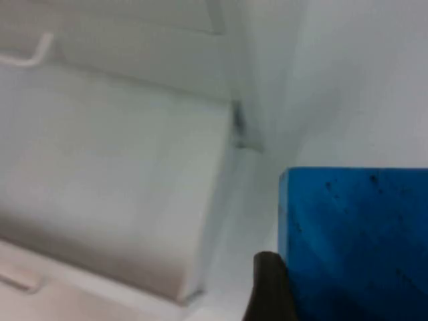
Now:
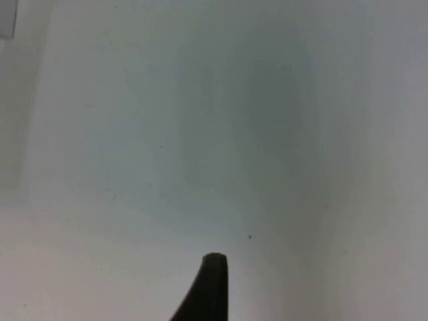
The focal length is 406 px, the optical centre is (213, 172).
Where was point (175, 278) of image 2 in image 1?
out of view
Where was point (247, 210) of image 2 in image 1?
out of view
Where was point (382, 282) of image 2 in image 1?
out of view
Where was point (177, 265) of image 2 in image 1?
out of view
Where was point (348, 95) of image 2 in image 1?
out of view
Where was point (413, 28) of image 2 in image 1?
out of view
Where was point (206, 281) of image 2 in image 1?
on the gripper
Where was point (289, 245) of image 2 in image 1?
out of view
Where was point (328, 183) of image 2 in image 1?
out of view
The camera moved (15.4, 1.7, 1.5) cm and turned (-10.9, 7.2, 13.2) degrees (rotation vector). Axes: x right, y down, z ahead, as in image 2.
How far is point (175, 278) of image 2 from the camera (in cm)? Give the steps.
In image 1: out of view, so can't triangulate
Depth: about 32.5 cm
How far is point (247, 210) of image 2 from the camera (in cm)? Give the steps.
In image 1: out of view, so can't triangulate
Depth: about 32.7 cm
